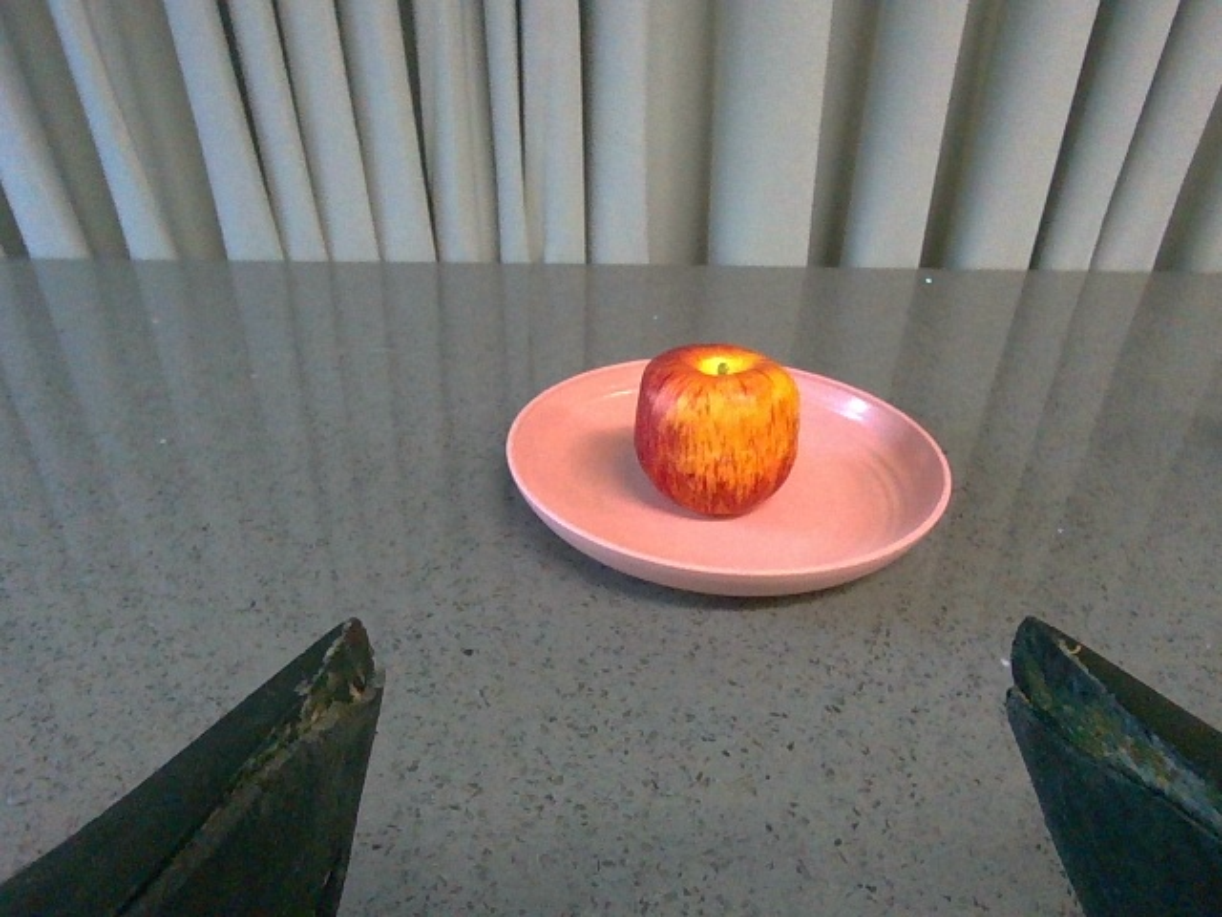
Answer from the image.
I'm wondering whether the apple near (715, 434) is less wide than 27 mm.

No

